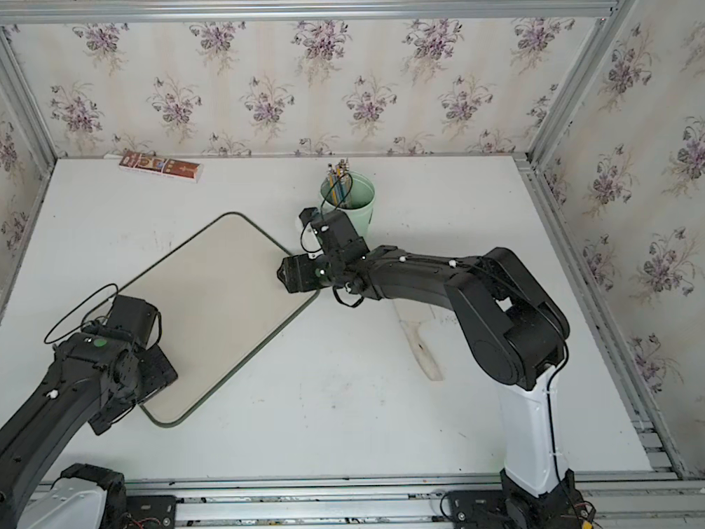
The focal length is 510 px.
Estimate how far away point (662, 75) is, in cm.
91.1
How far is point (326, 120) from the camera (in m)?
1.204
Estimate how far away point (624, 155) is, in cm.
100.6
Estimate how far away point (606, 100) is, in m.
1.044
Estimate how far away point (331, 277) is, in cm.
85.7
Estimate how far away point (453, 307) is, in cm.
56.9
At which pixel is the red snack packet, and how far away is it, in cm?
(131, 160), 120.5 cm
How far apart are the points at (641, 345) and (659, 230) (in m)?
0.218
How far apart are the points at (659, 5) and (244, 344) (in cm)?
94.8
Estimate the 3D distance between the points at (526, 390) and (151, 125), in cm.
94.4
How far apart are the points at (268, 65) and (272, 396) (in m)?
0.662
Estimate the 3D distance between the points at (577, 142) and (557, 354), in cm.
75.2
